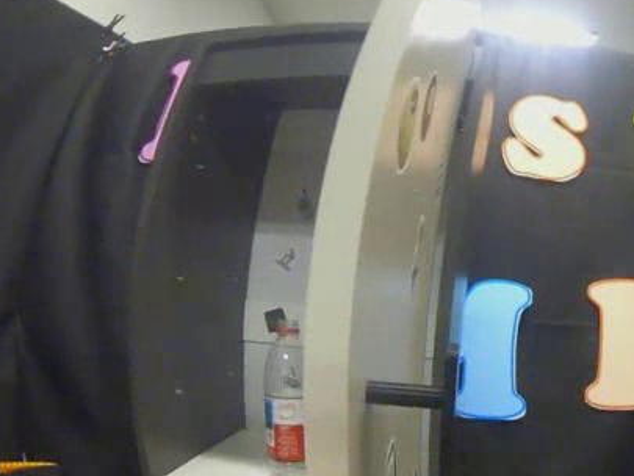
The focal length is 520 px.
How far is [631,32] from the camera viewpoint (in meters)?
1.036

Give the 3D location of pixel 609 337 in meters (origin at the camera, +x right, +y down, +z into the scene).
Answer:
(0.568, 0.216, 0.835)

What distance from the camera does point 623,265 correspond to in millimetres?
871

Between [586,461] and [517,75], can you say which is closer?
[586,461]

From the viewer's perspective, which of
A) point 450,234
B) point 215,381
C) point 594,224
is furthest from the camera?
point 594,224

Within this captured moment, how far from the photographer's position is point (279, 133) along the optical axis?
826 millimetres

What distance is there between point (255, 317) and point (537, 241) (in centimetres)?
56.8

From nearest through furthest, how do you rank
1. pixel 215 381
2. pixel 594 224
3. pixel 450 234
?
pixel 450 234, pixel 215 381, pixel 594 224

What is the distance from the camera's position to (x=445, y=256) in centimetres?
46.6

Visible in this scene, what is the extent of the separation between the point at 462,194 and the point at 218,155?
1.211ft

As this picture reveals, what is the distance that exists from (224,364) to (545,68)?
3.123ft

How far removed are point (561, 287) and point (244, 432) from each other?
667mm

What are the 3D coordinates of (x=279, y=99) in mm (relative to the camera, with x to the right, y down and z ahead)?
(-78, -232, 746)

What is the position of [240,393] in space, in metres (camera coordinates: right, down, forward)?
(-0.135, 0.254, 0.757)

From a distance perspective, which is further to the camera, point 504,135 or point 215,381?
point 504,135

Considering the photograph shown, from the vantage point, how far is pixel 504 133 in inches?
39.44

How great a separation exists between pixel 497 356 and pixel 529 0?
0.995 m

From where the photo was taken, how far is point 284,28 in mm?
653

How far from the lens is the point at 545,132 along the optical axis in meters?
0.988

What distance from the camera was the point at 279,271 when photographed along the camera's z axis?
0.787 m

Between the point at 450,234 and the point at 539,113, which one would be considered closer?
the point at 450,234

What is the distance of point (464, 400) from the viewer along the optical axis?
2.815 ft

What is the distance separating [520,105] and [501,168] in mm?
178
